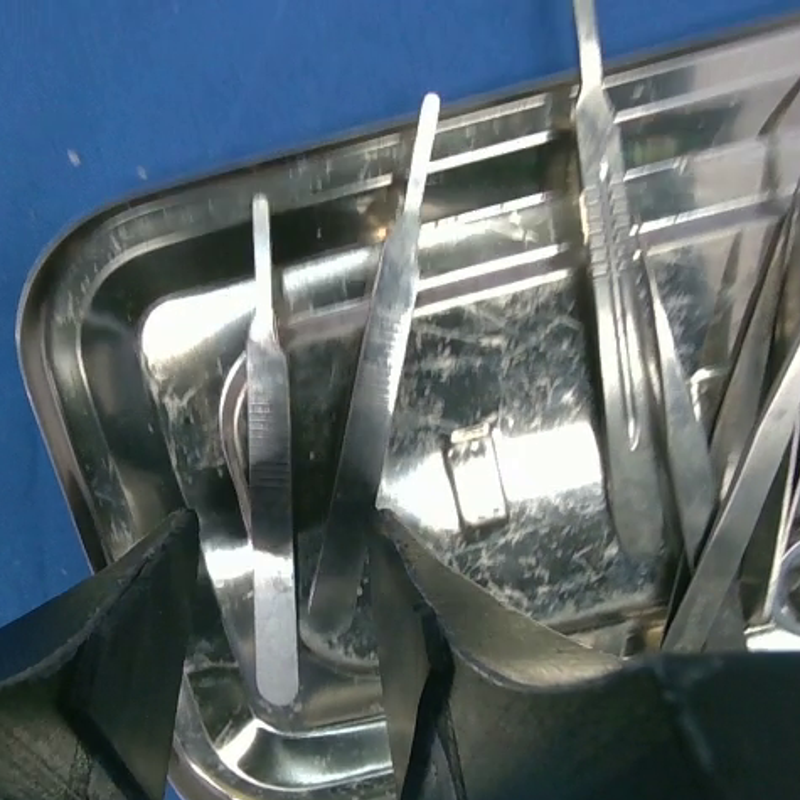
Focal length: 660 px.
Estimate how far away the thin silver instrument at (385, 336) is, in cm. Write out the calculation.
Real span: about 12.8 cm
Opposite edges: (325, 635), (435, 95)
Apparent span = sqrt((435 - 325)^2 + (635 - 95)^2) = 551 px
Distance = focal length * real span / apparent span = 660 * 12.8 / 551 = 15.3 cm
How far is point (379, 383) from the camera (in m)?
0.153
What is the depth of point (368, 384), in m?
0.153
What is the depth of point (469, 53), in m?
0.139
